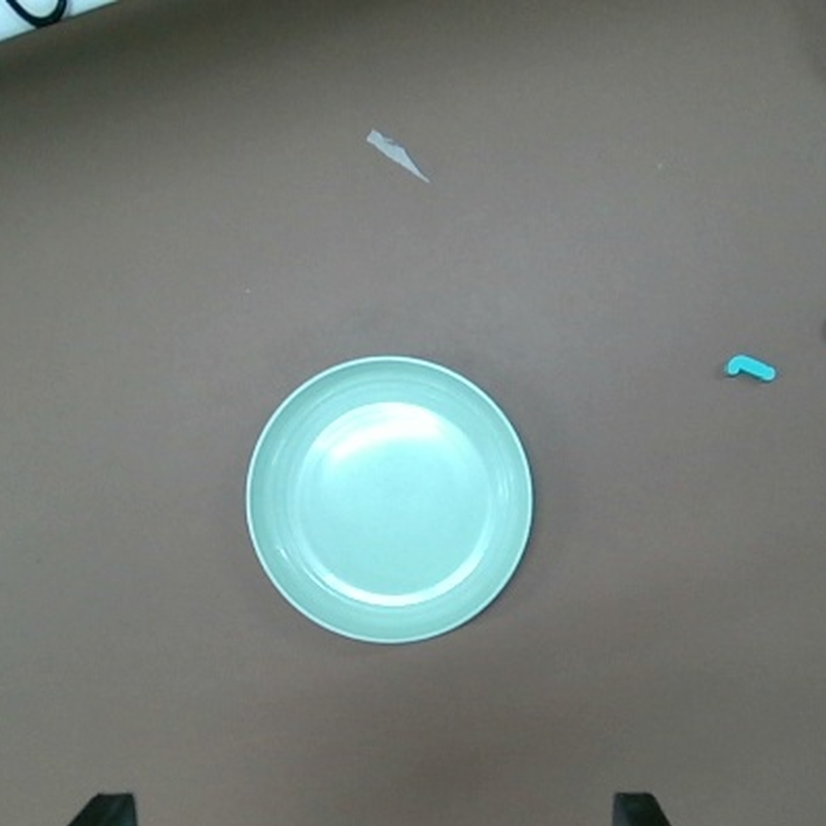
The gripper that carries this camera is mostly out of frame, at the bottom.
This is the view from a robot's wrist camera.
How far should the hand move laterally to line up with the green plate @ x=277, y=563 in m?
left 0.096 metres

What advance is still needed to bring the fingertips level with the green plate @ x=277, y=563 in m?
approx. 0.399 metres

